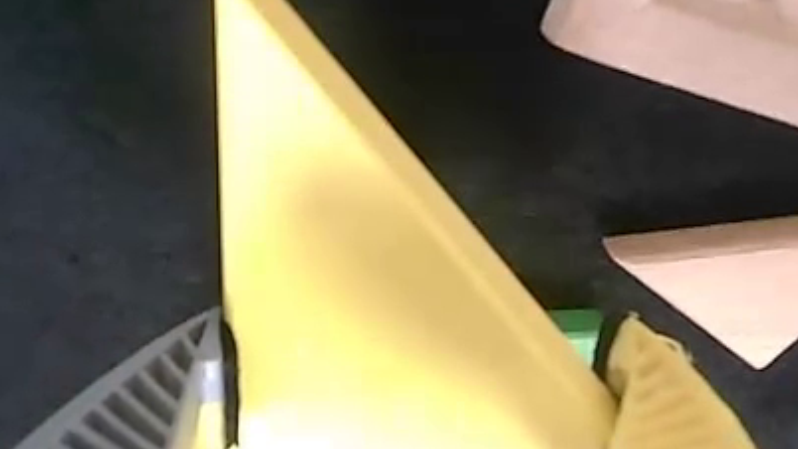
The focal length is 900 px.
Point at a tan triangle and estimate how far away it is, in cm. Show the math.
Location: (755, 281)
Opposite edges: (768, 221), (783, 349)
Size in pixels = √((783 - 768)² + (349 - 221)²) = 129 px
Physical size ≈ 2.1 cm
Distance = focal length × physical size / size in pixels = 900 × 2.1 / 129 = 14.7 cm
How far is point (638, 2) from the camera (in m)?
0.118
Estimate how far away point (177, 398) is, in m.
0.108
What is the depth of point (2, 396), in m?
0.153
